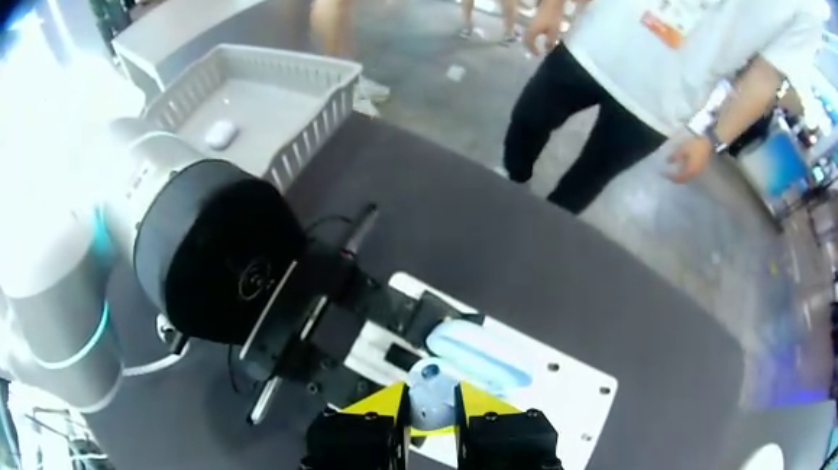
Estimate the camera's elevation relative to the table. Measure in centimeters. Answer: 31.1 cm
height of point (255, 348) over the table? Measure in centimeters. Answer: 17.6 cm
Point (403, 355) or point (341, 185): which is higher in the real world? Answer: point (403, 355)
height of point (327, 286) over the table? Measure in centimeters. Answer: 17.0 cm
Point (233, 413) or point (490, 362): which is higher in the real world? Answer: point (490, 362)
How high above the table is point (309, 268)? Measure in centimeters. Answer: 17.2 cm
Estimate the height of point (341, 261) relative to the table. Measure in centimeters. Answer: 16.9 cm
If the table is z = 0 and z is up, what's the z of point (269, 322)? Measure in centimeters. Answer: 17.5 cm
